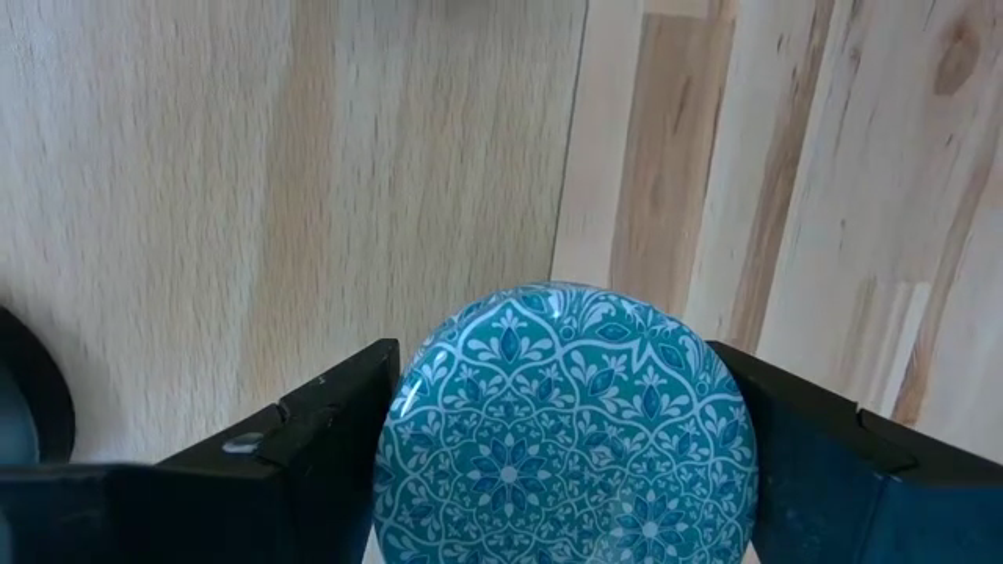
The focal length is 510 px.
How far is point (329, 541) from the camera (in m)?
0.07
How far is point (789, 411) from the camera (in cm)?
7.6
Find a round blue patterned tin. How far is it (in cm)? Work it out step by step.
Pixel: (566, 455)
Edge pixels: (386, 423), (749, 423)
Span in the image = 749 - 386 = 363 px
Physical span: about 5.8 cm
Distance from the camera = focal length * physical span / span in the image = 510 * 5.8 / 363 = 8.1 cm
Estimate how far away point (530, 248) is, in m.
0.26
